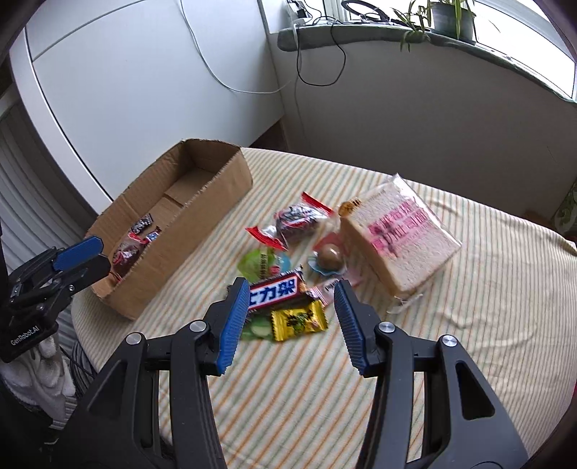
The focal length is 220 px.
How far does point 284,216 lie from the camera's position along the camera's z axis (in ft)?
0.756

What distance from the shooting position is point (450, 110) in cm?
41.5

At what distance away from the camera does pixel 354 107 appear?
1.879ft

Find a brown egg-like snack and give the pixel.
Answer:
[329, 255]

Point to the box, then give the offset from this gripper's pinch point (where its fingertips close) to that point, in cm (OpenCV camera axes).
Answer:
[202,230], offset (-10.8, -3.3, 13.0)

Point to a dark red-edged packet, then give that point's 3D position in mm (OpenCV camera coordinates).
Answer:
(295, 221), at (6, -7, 226)

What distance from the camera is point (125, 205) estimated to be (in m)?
0.294

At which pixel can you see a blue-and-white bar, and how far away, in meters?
[275,291], 0.192 meters

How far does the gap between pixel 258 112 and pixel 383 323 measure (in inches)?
27.18

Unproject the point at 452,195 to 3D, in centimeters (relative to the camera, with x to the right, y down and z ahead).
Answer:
(22.1, -4.4, 24.0)

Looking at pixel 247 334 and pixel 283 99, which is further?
pixel 283 99

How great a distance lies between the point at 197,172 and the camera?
14.38 inches

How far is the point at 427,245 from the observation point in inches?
6.74

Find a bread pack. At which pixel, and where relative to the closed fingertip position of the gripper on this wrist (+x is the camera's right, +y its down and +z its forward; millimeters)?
(396, 238), offset (95, -27, 55)

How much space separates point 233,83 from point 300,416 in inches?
26.49

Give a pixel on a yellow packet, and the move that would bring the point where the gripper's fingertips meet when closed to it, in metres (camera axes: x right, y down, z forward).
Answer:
(296, 320), offset (0.005, 0.045, 0.054)

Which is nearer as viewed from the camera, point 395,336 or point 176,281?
point 395,336

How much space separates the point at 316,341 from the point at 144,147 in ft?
1.491

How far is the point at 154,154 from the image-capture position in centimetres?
39.0

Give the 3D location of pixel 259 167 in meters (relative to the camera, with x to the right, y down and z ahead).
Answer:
(-0.048, -0.094, 0.339)

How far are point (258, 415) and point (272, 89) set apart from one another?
0.791m

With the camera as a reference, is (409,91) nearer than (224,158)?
No

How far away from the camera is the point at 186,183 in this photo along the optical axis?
1.143 ft
